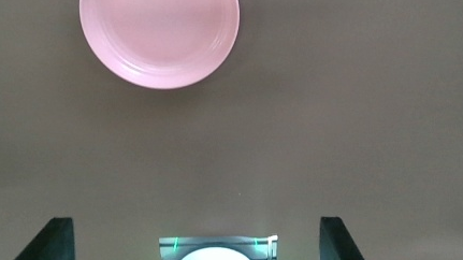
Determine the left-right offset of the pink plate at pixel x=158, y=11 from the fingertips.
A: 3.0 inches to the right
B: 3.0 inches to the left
B
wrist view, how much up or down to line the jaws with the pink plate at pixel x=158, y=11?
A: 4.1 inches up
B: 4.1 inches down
A
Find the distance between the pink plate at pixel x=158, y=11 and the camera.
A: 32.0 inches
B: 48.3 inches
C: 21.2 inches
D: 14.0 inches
C
